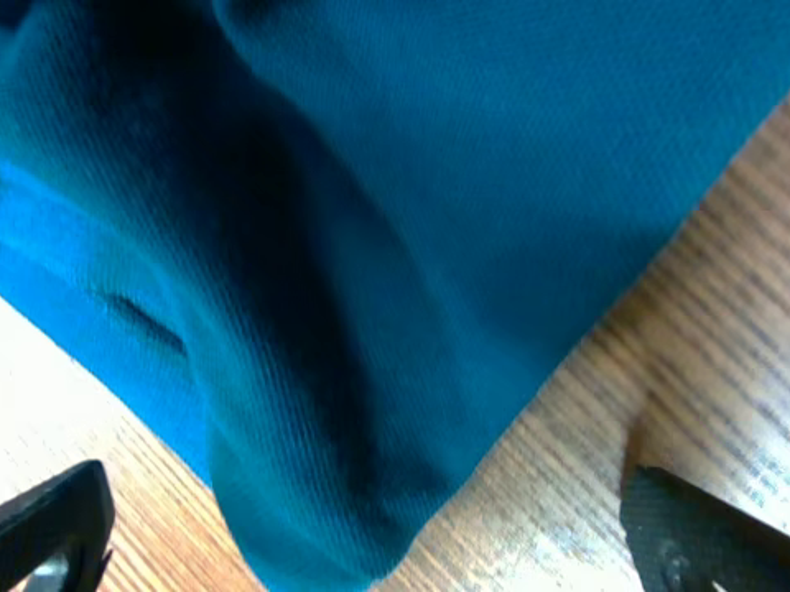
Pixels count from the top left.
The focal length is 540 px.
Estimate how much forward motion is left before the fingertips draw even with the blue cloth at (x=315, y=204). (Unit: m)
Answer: Around 0.03 m forward.
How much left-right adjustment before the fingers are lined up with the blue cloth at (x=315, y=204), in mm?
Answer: Looks like 13 mm left.
